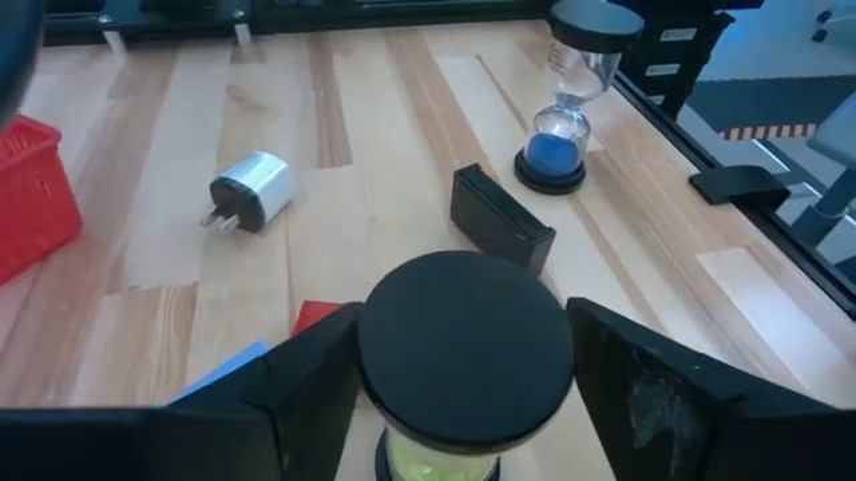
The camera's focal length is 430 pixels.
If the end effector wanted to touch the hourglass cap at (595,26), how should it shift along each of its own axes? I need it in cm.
right 6.8; up 8.3; forward 13.1
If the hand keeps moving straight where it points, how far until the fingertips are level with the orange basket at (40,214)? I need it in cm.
10.4
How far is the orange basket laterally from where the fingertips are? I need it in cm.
left 20.1
